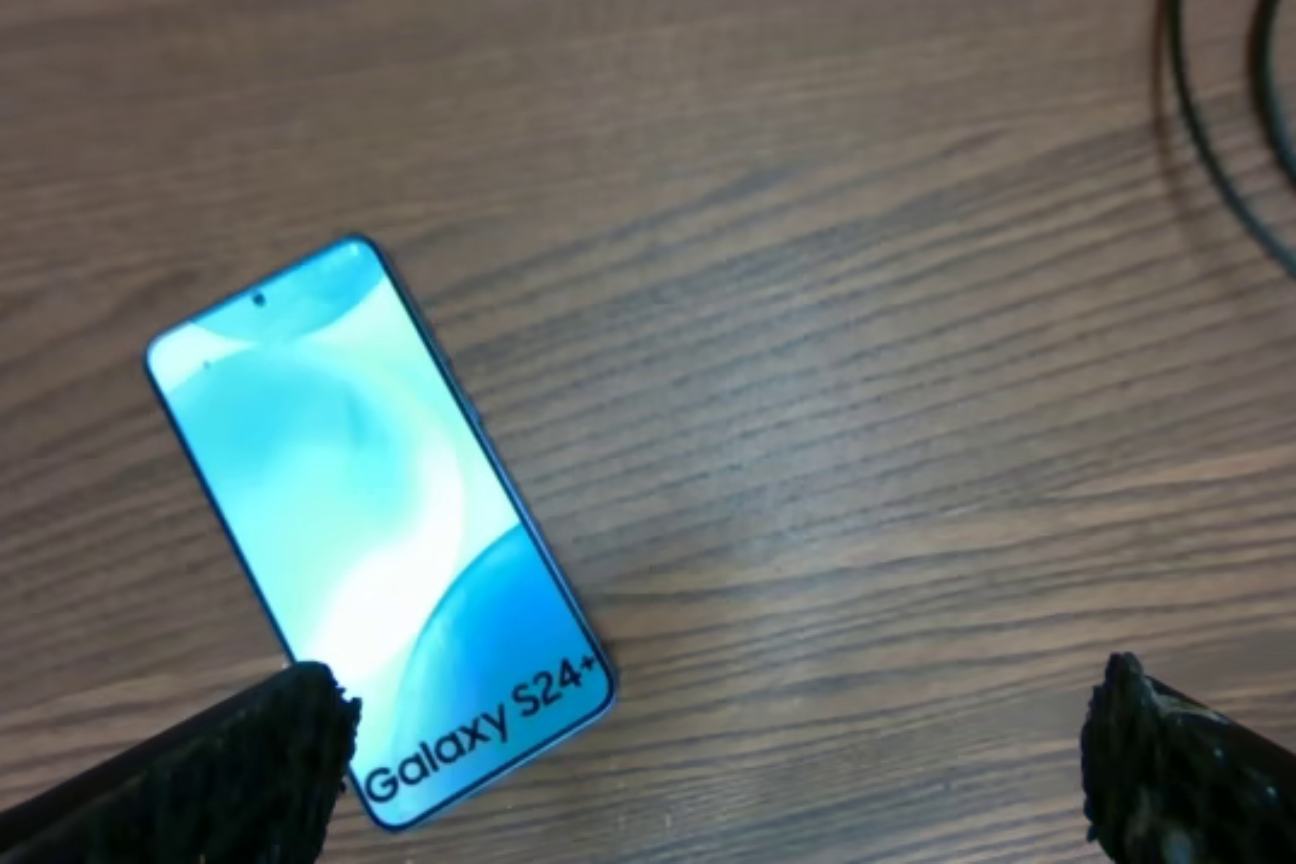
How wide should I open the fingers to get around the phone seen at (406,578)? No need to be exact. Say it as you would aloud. Three inches
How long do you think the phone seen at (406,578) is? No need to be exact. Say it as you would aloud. Six inches
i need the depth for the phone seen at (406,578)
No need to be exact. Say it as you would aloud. Nine inches
